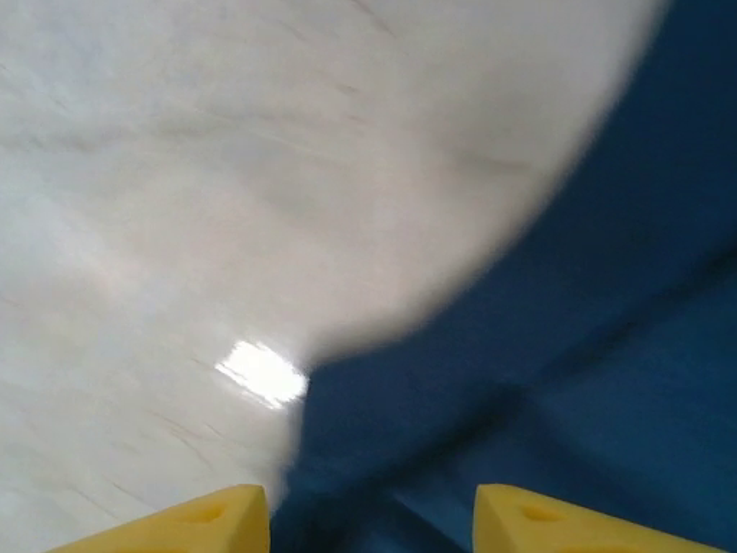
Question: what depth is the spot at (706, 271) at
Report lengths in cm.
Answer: It's 12.1 cm away.

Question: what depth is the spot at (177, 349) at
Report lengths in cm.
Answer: It's 15.1 cm away.

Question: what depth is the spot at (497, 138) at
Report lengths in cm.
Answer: It's 12.4 cm away.

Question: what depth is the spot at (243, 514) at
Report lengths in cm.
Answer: It's 7.7 cm away.

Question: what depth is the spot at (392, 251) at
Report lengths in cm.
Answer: It's 13.4 cm away.

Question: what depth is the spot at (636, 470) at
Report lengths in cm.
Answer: It's 13.3 cm away.

